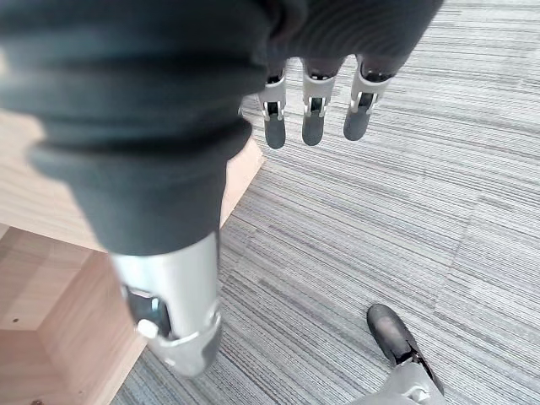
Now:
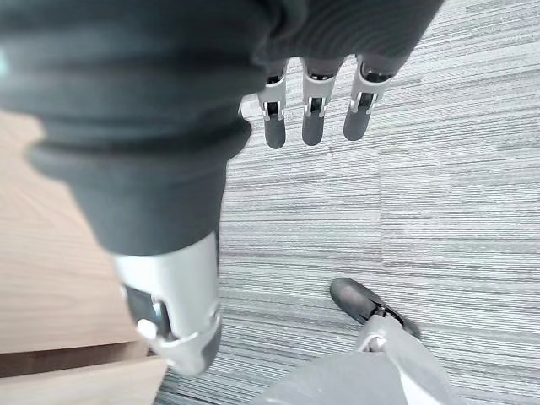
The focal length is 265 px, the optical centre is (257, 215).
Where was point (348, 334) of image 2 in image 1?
[369, 360]
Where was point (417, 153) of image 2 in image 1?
[521, 217]
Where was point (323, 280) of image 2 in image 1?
[363, 299]
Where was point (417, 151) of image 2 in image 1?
[523, 214]
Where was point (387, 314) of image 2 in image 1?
[420, 364]
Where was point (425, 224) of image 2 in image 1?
[497, 293]
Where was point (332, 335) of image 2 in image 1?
[352, 352]
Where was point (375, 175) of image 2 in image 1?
[463, 220]
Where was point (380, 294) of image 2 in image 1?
[417, 340]
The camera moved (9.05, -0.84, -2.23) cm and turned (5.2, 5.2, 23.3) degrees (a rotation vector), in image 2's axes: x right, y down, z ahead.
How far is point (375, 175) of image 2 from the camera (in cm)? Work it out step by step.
In image 1: (463, 220)
Lens distortion: small
Corrected for the turn = (463, 220) rotated by (-5.2, -5.2, -23.3) degrees = (417, 171)
Disparity in x = 417 - 375 = 42 px
Pixels from centre = 417 - 257 = 160 px
Depth = (focal length * move right - pixels from centre * move ahead) / disparity = (265 * 9.05 - 160 * (-2.23)) / 42 = (2398.25 - (-356.8)) / 42 = 2755.05 / 42 = 65.6 cm
